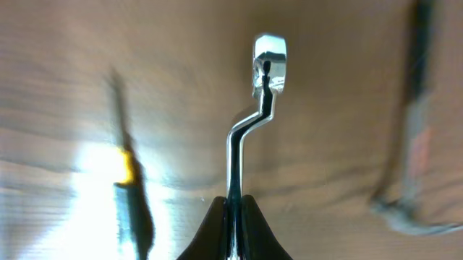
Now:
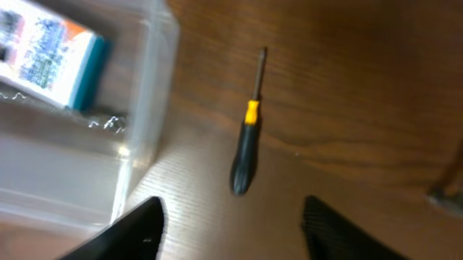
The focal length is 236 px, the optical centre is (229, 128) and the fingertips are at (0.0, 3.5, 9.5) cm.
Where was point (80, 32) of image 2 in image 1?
out of view
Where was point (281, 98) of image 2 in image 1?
[159, 135]
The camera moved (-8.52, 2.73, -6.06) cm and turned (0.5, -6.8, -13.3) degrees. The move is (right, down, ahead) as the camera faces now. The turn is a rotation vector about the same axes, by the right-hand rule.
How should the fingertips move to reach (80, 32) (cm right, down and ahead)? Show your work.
Same point in image 1: out of view, so can't triangulate
Depth by eye ≈ 21.3 cm
Right of the camera ≈ -13.6 cm
Down from the camera ≈ -8.9 cm
Offset = (right, down, depth) − fingertips = (-13.6, -8.9, 21.3) − (0.0, 3.5, 9.5) = (-13.6, -12.4, 11.8) cm
Would closing now pinch that exact spot? no
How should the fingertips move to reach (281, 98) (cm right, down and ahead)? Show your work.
Same point in image 1: (159, 135)
Lens distortion: small
Corrected for the turn = (159, 135) rotated by (-0.5, 6.8, 13.3) degrees = (188, 124)
Disparity in x = 188 − 281 = -93 px
Pixels from centre = 188 − 229 = -41 px
Depth = (focal length × move right − pixels from centre × move ahead) / disparity = (236 × (-8.52) − (-41) × (-6.06)) / (-93) = (-2010.72 − 248.46) / (-93) = -2259.18 / (-93) = 24.3 cm
Right of the camera = (x − centre x) × depth / focal length = (281 − 229) × 24.3 / 236 = 5.4 cm
Down from the camera = (y − centre y) × depth / focal length = (98 − 128) × 24.3 / 236 = -3.1 cm
Offset = (right, down, depth) − fingertips = (5.4, -3.1, 24.3) − (0.0, 3.5, 9.5) = (5.4, -6.6, 14.8) cm
Would closing now pinch that exact spot? no
